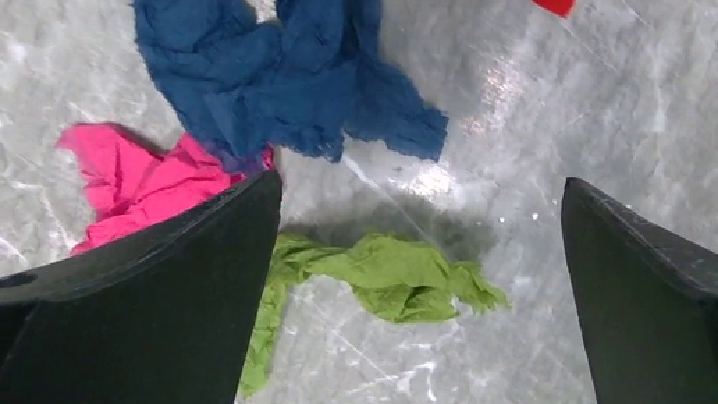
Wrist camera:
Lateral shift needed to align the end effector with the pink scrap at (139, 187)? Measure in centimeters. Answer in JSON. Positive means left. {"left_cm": 11.9}
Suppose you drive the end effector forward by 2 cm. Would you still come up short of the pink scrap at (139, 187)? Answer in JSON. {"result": true}
